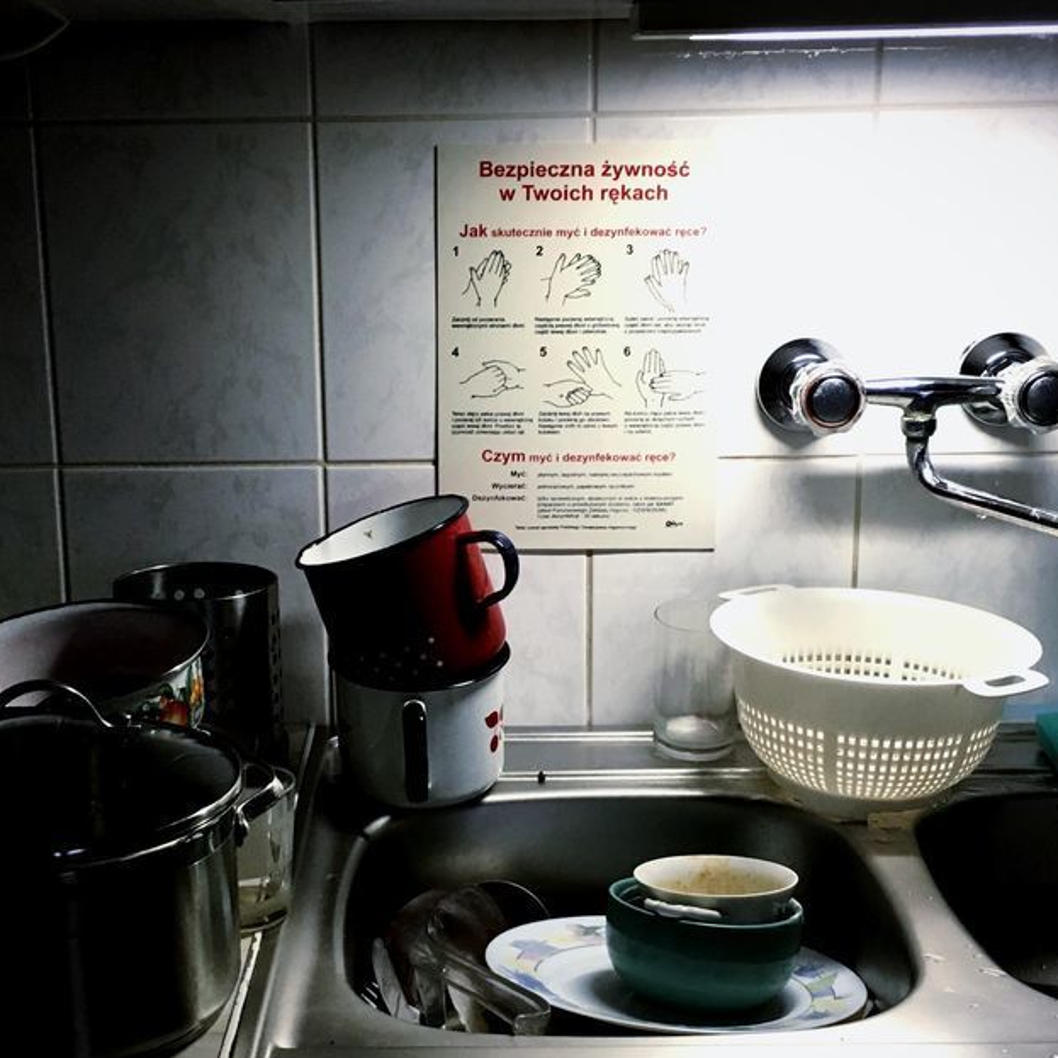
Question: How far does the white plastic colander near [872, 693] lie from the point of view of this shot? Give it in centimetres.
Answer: The distance between the lens and the white plastic colander near [872, 693] is 132.5 cm.

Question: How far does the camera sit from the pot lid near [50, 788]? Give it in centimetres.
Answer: From the lens, the pot lid near [50, 788] is about 119.4 cm away.

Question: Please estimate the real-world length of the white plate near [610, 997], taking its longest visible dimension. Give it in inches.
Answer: The maximum extent of the white plate near [610, 997] is roughly 9.4 in.

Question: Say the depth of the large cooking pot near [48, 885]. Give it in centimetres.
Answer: The z-distance from the camera to the large cooking pot near [48, 885] is 106.7 cm.

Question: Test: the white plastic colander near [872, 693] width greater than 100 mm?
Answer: yes

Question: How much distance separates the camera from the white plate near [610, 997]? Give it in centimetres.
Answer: The white plate near [610, 997] lies at roughly 128.1 cm from the camera.

